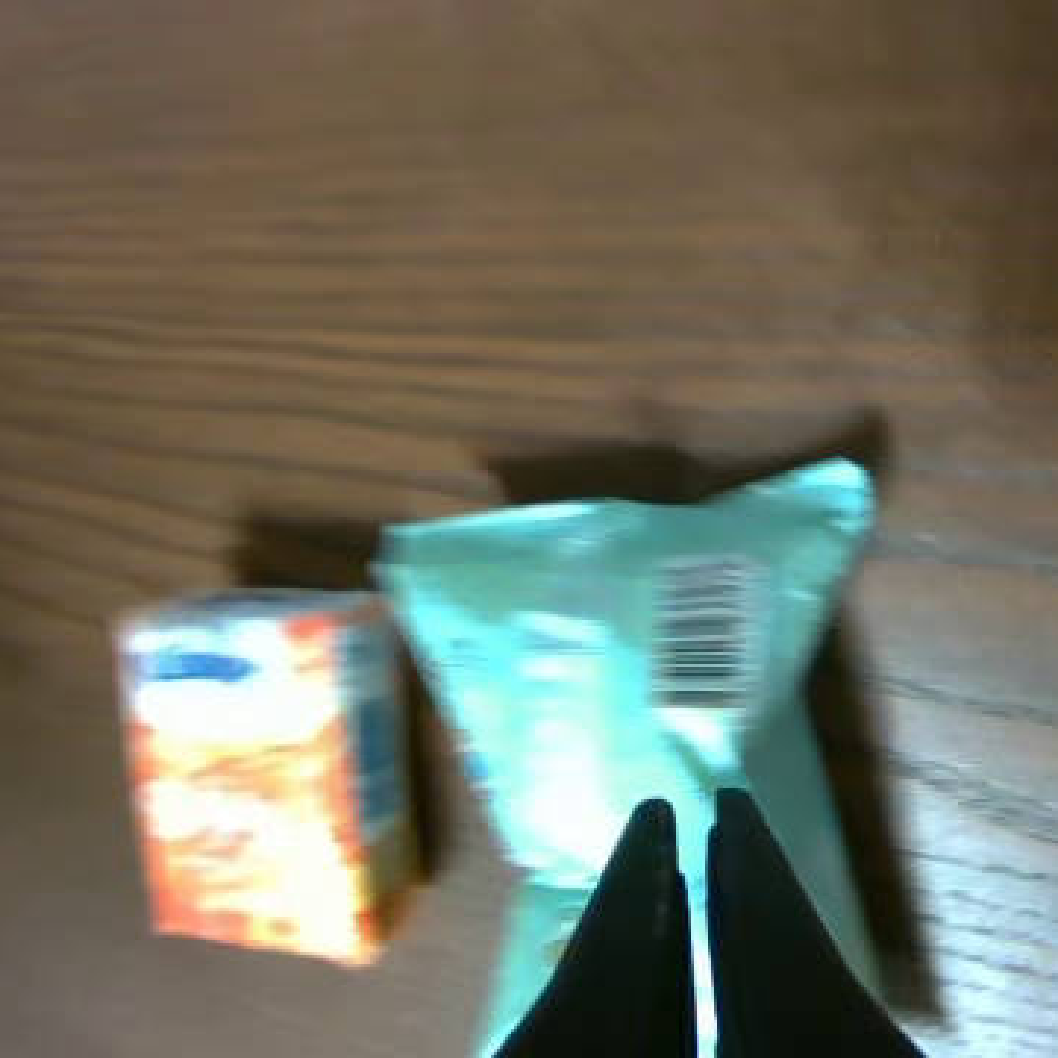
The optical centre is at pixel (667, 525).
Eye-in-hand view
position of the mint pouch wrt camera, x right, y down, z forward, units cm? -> (-0.9, 1.5, 15.2)
